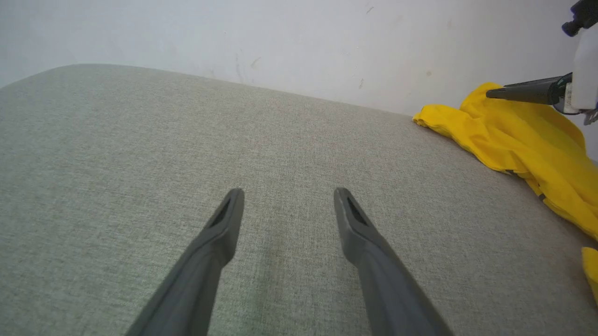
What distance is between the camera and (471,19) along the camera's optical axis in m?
0.394

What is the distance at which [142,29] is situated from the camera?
0.462m

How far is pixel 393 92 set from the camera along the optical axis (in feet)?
1.628

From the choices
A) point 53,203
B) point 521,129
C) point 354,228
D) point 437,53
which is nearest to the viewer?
point 354,228

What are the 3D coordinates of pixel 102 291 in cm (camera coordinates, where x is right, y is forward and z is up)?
(-10.5, 11.9, -7.0)

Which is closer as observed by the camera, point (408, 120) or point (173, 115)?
point (173, 115)

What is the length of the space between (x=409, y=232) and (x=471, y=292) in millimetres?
52

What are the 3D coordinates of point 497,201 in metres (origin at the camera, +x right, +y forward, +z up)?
(0.195, 0.219, -0.039)

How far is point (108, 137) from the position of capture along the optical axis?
0.675 feet

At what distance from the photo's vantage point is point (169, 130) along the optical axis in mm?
226

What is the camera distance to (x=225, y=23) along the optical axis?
0.443 metres

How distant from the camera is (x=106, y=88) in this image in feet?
0.940

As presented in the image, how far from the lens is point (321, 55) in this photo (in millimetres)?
463

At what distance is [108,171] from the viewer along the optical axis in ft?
0.575

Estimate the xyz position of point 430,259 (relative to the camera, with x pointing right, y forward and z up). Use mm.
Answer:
(94, 160, -69)

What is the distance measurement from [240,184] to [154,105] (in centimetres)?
16.7

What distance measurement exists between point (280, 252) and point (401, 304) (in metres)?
0.101

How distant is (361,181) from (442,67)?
394 millimetres

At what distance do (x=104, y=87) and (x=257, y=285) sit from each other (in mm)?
320

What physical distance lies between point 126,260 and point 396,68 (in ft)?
1.675

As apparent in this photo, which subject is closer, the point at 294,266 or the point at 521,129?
the point at 294,266

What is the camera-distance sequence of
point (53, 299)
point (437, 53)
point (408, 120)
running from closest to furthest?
point (53, 299) < point (408, 120) < point (437, 53)

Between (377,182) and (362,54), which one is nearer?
(377,182)
